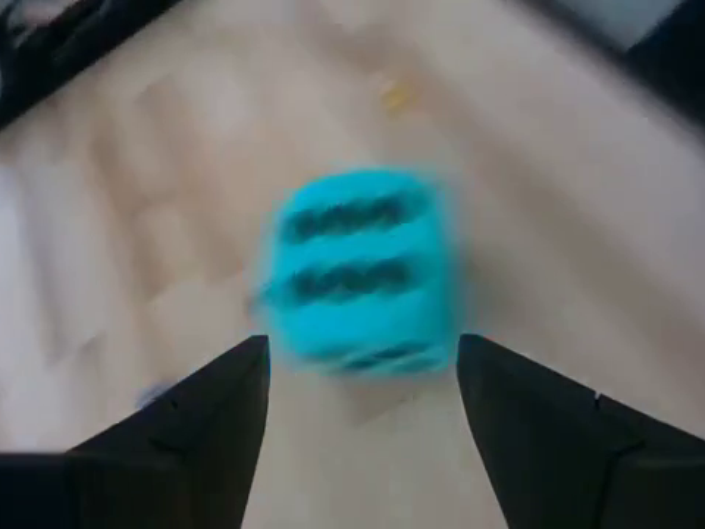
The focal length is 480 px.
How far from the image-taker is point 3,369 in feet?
1.086

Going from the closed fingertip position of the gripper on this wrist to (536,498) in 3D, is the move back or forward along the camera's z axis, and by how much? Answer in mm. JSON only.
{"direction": "back", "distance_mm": 34}

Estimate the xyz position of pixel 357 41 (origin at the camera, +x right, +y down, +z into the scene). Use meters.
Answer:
(0.003, -0.168, 0.361)

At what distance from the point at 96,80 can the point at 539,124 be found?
0.396 m

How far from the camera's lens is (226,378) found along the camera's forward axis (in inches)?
3.09

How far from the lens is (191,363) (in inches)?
11.49

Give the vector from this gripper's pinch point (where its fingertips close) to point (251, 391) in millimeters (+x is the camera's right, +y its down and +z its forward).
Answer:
(-22, 3, -23)

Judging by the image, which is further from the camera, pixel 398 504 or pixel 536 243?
pixel 536 243

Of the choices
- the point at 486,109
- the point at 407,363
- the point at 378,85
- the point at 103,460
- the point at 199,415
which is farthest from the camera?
the point at 378,85

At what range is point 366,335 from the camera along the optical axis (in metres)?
0.189

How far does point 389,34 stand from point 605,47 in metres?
0.143

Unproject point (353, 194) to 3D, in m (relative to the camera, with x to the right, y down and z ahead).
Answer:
(0.000, -0.029, 0.202)

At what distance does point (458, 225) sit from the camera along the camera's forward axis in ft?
0.918

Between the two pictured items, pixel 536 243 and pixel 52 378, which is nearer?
pixel 536 243

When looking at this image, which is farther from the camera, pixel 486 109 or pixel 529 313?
pixel 486 109

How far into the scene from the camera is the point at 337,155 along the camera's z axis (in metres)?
0.324

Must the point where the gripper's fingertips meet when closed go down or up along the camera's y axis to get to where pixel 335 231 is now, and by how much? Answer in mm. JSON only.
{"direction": "up", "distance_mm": 34}

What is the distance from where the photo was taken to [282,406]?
0.266 metres

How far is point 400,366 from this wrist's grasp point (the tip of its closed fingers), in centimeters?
12.3

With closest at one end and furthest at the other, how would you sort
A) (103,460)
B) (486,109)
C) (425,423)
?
(103,460), (425,423), (486,109)

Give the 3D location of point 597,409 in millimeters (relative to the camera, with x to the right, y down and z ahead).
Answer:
(36, 22, 72)

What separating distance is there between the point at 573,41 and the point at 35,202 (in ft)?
1.413

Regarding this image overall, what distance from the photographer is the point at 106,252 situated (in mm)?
348

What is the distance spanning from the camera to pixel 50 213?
38.2 cm

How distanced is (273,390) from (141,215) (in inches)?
7.05

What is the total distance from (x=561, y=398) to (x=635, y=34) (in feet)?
0.986

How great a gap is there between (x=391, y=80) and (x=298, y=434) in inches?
9.53
